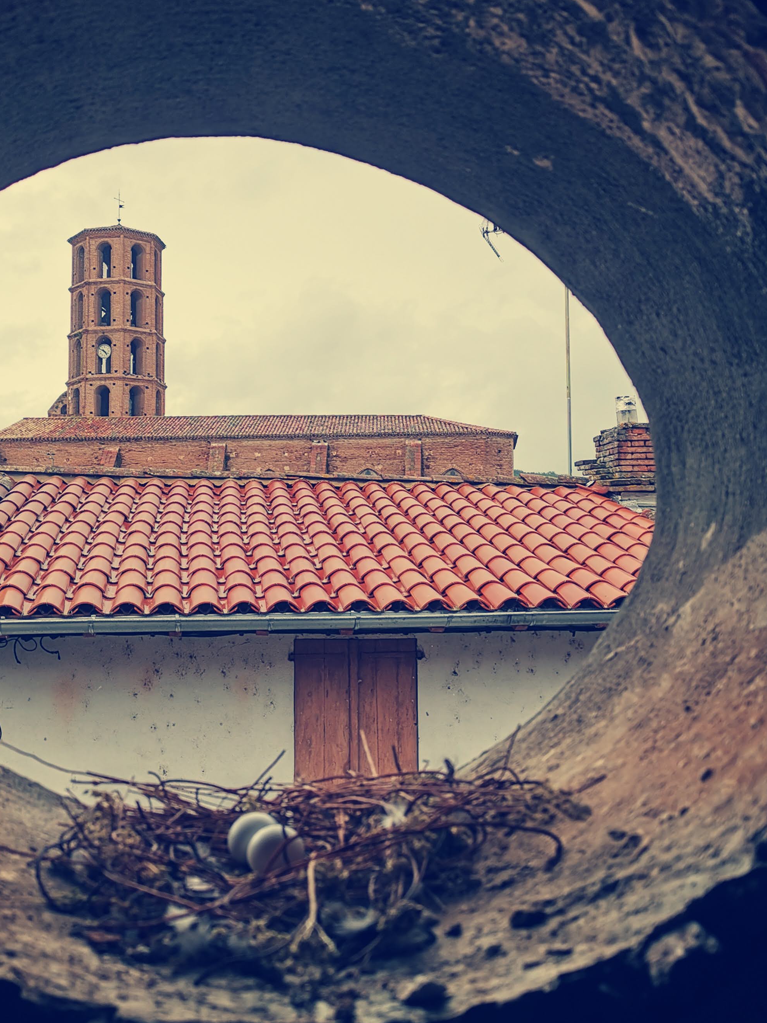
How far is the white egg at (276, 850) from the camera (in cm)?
213.3
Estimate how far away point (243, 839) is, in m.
2.27
